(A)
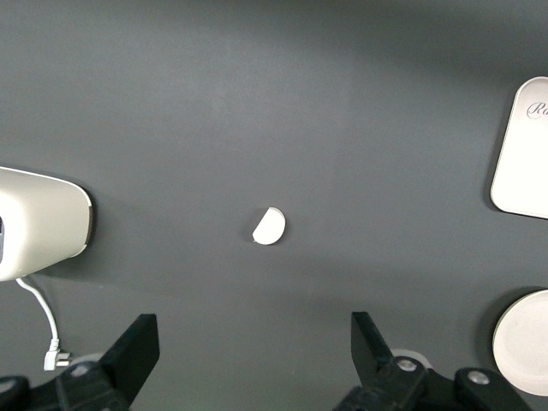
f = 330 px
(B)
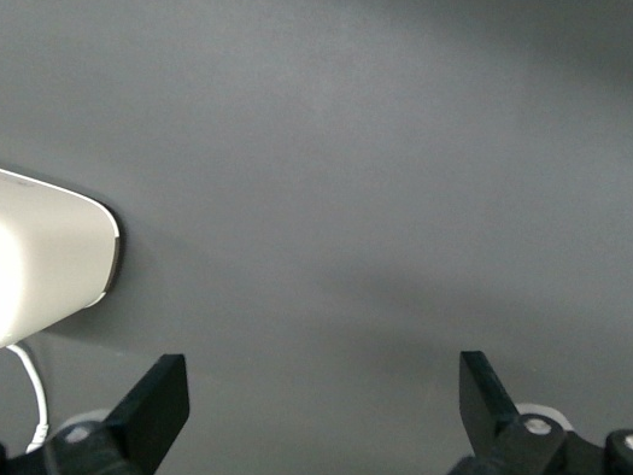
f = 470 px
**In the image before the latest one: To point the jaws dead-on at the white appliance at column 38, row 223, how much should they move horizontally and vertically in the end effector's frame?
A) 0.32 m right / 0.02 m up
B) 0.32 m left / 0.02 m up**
B

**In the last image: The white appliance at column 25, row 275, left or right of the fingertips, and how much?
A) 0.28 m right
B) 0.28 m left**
B

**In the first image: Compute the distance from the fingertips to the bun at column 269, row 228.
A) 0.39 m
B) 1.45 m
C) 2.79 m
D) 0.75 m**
A

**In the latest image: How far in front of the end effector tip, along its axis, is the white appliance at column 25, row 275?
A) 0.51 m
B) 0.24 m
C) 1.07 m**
B

